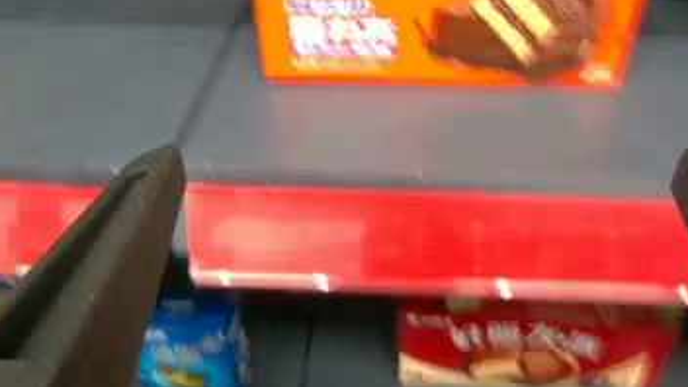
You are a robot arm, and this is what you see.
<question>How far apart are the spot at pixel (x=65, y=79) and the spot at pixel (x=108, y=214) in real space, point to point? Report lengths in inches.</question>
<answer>10.3</answer>
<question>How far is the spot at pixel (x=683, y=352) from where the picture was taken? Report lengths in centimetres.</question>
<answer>68.8</answer>
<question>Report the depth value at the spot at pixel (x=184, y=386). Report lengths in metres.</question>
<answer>0.635</answer>
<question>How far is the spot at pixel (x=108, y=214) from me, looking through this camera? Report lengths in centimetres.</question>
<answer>10.4</answer>
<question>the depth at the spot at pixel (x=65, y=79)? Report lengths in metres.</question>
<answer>0.336</answer>
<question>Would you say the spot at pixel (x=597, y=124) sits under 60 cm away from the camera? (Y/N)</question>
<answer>Y</answer>
